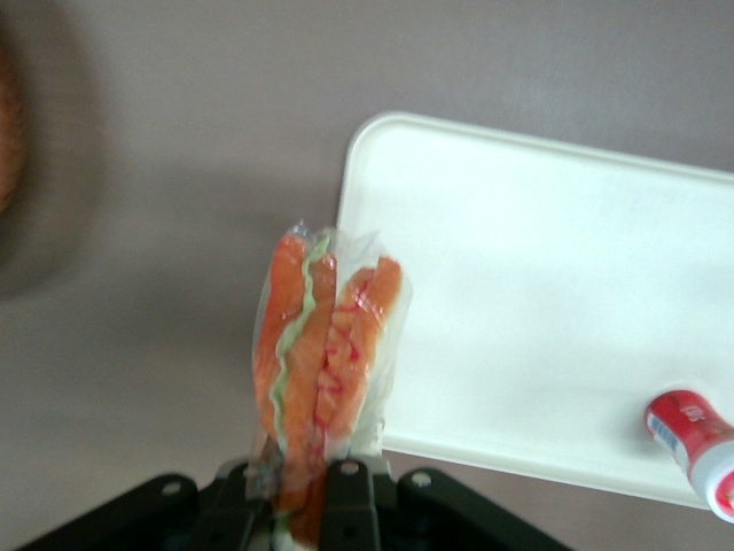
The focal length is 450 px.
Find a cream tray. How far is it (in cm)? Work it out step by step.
Position in the image: (540, 300)
Edges: (506, 470), (567, 145)
Size in pixels = sqrt((567 - 506)^2 + (470 - 145)^2) = 331 px
Physical size ≈ 27.0 cm
Distance from the camera = focal length * physical size / size in pixels = 450 * 27.0 / 331 = 36.7 cm
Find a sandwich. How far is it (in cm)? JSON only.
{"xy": [327, 346], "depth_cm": 14.8}
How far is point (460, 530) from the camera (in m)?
0.100
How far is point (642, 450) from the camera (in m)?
0.376
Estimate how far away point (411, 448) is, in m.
0.384
